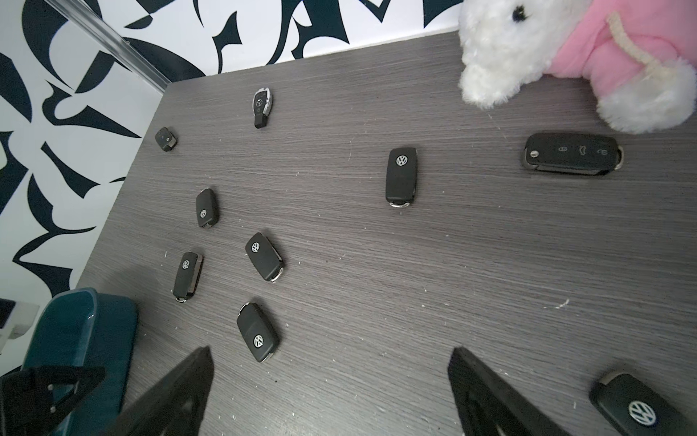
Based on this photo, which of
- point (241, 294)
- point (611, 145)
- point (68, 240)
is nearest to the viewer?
point (611, 145)

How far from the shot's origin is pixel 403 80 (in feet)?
1.158

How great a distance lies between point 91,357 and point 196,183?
28.6cm

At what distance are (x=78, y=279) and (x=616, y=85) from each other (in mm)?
899

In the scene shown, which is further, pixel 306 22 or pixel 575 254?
pixel 306 22

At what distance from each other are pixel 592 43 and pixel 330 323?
352mm

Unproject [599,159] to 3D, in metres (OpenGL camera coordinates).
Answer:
(0.233, 0.049, -0.217)

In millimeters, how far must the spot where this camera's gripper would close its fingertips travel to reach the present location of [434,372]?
179

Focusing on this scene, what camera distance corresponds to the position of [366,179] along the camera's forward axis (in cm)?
32.1

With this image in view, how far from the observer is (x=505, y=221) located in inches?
9.57

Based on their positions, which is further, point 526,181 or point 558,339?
point 526,181

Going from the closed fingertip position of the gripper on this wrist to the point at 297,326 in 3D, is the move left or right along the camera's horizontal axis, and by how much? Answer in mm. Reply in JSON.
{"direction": "left", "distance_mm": 50}

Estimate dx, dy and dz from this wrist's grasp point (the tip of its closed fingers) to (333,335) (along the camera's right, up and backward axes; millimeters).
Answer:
(-6, -71, -179)

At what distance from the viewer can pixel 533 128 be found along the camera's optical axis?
260mm

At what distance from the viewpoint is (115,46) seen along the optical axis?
0.560 meters

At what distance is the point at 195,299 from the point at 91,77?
551 mm

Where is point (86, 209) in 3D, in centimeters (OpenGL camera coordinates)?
(-58.1, 2.1, -56.2)

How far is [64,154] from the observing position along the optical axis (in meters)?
0.520

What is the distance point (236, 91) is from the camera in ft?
1.729

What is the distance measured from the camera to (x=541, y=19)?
0.216 m

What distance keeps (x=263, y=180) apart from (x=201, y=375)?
1.117ft

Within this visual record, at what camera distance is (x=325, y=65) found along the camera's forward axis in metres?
0.437

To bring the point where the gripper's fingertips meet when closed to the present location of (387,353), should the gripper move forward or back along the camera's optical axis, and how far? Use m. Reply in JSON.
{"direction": "forward", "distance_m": 0.152}

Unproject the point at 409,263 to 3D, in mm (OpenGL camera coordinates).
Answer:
(78, -45, -266)

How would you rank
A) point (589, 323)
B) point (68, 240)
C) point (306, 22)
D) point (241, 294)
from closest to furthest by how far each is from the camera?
point (589, 323), point (241, 294), point (306, 22), point (68, 240)

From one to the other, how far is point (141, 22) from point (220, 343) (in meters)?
0.635
